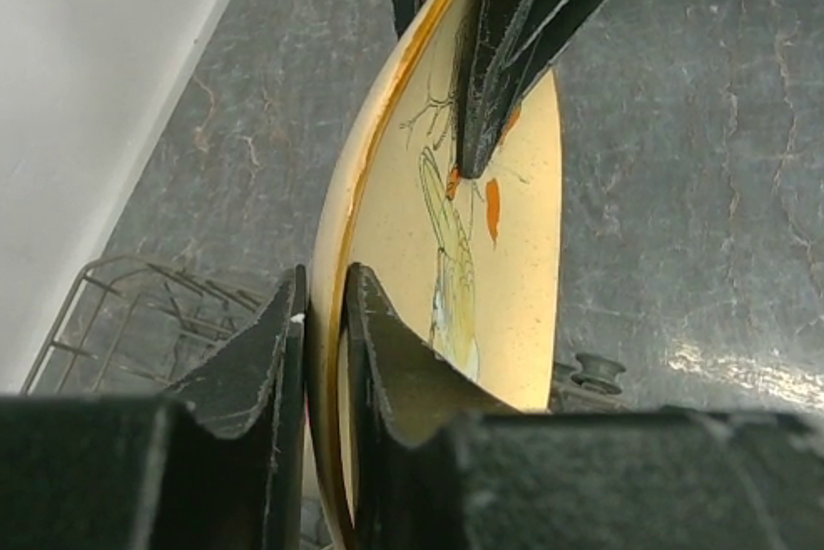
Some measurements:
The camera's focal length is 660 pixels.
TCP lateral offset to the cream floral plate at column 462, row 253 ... right: 0.05 metres
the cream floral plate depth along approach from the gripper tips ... 0.05 metres
